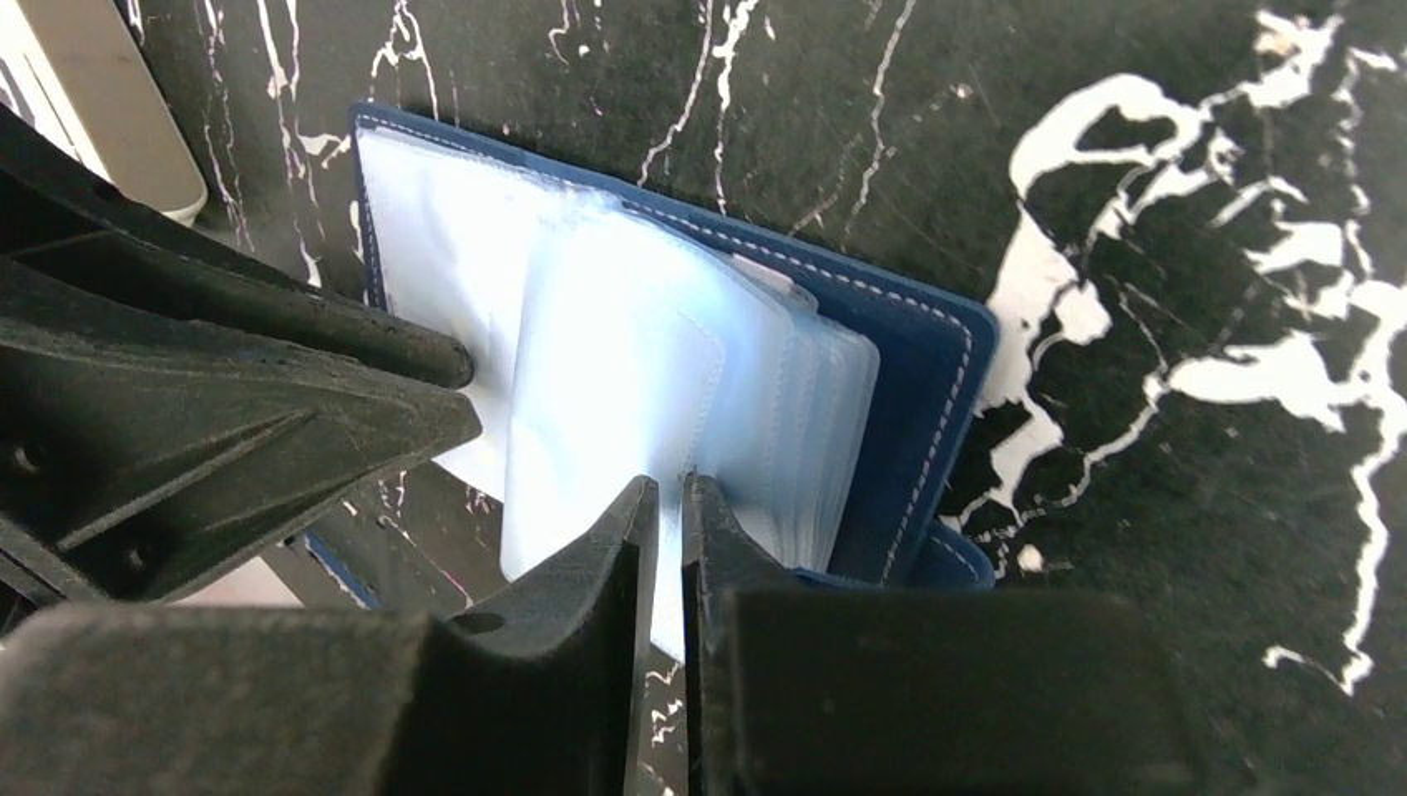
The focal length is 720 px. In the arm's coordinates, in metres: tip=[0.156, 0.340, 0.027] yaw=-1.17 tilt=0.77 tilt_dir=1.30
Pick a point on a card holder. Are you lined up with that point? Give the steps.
Card holder: pixel (929, 330)
Going straight down, the gripper lands at: (674, 485)
Offset right in the image ≈ 0.047 m
Offset up in the image ≈ 0.041 m
Image right, in the arm's axes = (cos(yaw), sin(yaw)) = (cos(-1.17), sin(-1.17)) = (0.390, -0.921)
Image up, in the arm's axes = (-sin(yaw), cos(yaw)) = (0.921, 0.390)
Move = offset right × image right + offset up × image up = 0.047 × (0.390, -0.921) + 0.041 × (0.921, 0.390) = (0.056, -0.027) m
Target = tip + move = (0.156, 0.340) + (0.056, -0.027) = (0.212, 0.313) m
Length of the move = √(0.056² + (-0.027)²) = 0.062 m
Lined up (within 0.02 m)? 0.062 ≥ 0.02, so no
